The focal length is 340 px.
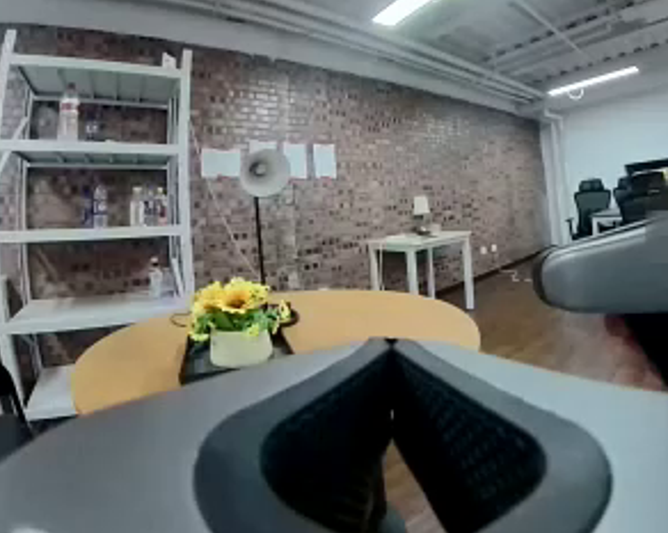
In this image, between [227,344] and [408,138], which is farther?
[408,138]

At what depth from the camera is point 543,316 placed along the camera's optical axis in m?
2.71

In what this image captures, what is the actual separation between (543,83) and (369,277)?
4.19 metres

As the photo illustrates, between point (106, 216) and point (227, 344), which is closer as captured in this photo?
point (227, 344)

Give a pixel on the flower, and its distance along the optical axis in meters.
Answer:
(234, 319), 0.660 meters

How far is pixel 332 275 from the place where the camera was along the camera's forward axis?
2967mm

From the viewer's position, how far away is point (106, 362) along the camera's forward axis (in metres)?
0.77

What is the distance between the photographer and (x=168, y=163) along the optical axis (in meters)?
2.12

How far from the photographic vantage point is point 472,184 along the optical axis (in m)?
3.90

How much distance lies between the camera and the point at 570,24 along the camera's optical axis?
2.54m

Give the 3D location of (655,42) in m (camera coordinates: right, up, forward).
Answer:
(4.206, 2.697, 2.674)

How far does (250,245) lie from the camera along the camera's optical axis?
8.455 ft

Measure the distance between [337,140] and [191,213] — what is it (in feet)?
4.47

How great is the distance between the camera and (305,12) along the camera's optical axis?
2.08 meters

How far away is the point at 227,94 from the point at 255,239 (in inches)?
43.26

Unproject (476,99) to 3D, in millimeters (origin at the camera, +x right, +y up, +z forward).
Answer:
(1863, 2140, 3879)

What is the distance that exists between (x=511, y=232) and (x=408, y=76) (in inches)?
102.95

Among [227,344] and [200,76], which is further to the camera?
[200,76]
